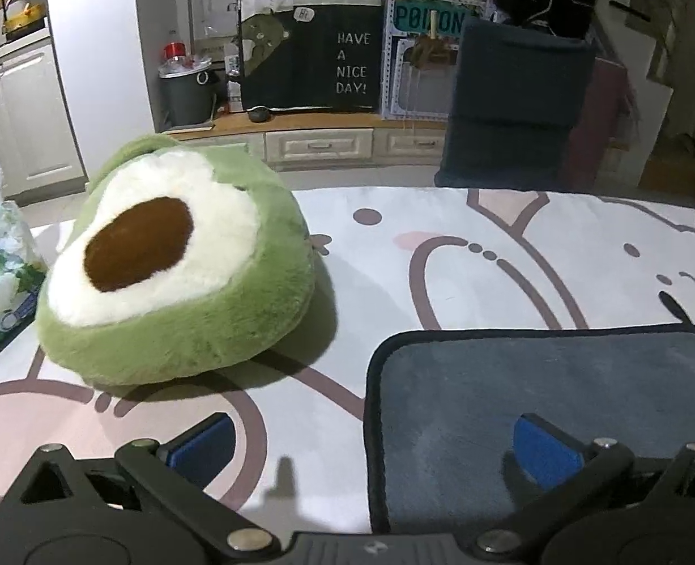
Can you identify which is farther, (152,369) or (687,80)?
(687,80)

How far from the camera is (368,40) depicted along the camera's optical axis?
1588 millimetres

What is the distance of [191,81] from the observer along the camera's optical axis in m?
1.627

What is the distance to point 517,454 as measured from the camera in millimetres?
130

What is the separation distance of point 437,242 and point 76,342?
0.265m

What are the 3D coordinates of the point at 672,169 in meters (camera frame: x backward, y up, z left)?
(-1.955, 0.749, -1.957)

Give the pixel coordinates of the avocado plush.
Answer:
(171, 267)

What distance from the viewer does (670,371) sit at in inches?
8.93

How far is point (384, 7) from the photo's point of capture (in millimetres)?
1471

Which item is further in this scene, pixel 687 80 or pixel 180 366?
pixel 687 80

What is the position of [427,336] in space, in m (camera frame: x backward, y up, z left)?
(-0.249, -0.032, -0.048)

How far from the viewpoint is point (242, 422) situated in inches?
8.57

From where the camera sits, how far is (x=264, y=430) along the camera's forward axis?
0.214 metres

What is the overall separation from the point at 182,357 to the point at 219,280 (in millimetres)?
43

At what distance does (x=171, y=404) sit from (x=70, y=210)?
1.992 m

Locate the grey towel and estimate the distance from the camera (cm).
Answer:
(575, 392), 21.7 cm

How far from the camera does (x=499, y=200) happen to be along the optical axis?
38.6 centimetres

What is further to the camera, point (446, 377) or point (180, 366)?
point (446, 377)

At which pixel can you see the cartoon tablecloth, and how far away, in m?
(489, 267), 0.313 m

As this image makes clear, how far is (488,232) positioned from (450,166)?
2.431ft
